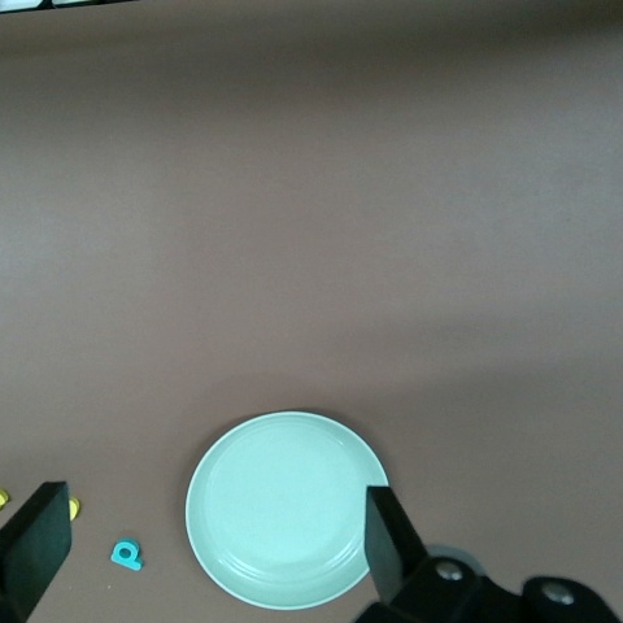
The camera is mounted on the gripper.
Operator: gripper pushed 0.4 m where it points... still short of the blue plate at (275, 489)?
Robot: no
Operator: Should the TCP slide left or right to align with the blue plate?
Robot: right
